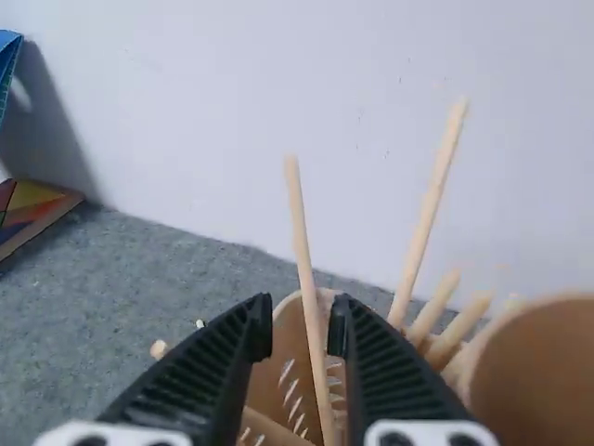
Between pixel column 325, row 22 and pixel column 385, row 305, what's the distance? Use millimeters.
226 mm
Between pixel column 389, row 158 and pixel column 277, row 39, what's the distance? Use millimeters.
113 mm
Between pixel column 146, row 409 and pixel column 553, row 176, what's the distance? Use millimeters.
272 mm
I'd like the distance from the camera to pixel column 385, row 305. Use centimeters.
36.1 cm
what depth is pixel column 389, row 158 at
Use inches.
12.0 in
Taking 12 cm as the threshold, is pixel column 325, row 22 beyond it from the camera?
yes
